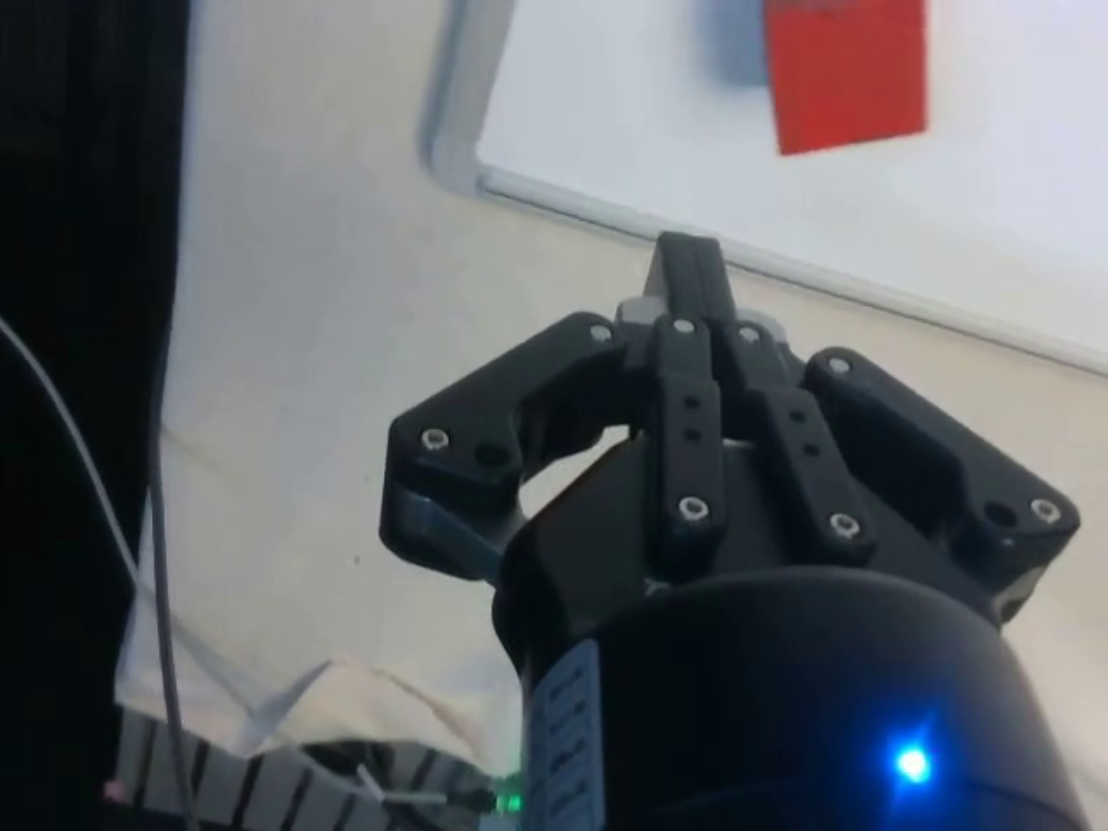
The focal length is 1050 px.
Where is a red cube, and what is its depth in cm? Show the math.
Position in the image: (843, 68)
Opposite edges: (769, 77), (927, 77)
Span in the image = 927 - 769 = 158 px
True span ≈ 4.9 cm
Depth = focal length · true span / span in the image = 1050 · 4.9 / 158 = 32.6 cm
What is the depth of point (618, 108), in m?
0.409
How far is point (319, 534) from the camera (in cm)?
60.8
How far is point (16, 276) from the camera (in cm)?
81.8
